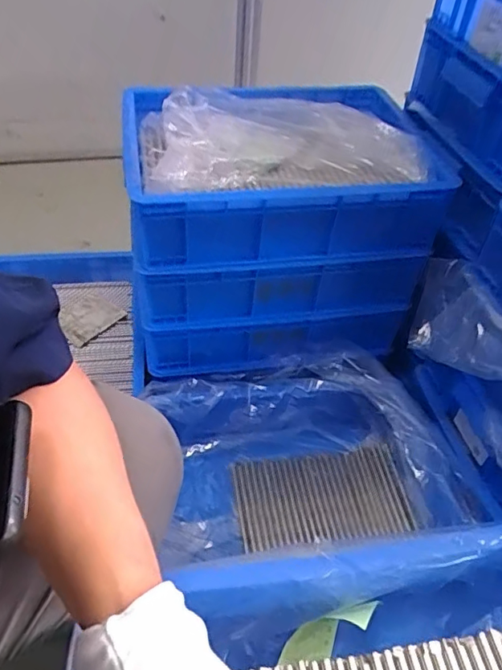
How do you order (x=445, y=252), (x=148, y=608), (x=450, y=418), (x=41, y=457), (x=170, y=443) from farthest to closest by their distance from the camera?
1. (x=450, y=418)
2. (x=445, y=252)
3. (x=170, y=443)
4. (x=41, y=457)
5. (x=148, y=608)

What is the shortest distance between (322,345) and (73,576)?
601 millimetres

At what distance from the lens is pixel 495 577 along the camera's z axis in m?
0.454

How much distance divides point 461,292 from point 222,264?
312 millimetres

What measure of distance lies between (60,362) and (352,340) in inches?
21.75

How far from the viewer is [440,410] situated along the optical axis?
77.9 centimetres

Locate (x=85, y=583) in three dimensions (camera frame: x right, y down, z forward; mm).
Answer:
(-79, 118, 240)

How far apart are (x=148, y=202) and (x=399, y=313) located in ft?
1.393

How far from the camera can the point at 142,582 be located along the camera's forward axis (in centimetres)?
24.7

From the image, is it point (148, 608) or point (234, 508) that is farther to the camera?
point (234, 508)

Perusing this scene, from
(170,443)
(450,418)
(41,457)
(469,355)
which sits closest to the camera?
(41,457)

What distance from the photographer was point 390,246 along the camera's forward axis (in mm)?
687

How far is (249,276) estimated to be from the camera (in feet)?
2.214

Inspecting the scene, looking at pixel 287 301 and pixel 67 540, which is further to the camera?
pixel 287 301

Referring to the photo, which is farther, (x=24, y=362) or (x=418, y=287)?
(x=418, y=287)

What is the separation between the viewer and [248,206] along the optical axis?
59.2 centimetres

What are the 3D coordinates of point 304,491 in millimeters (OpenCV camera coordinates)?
(83, 241, 784)

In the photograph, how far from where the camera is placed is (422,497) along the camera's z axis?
76.1cm

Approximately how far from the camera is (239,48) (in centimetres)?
129.2

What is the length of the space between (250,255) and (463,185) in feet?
0.932

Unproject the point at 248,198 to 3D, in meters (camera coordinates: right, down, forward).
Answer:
(-0.003, -0.155, 0.583)

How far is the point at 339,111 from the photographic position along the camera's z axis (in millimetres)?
729

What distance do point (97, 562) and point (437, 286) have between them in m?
0.621
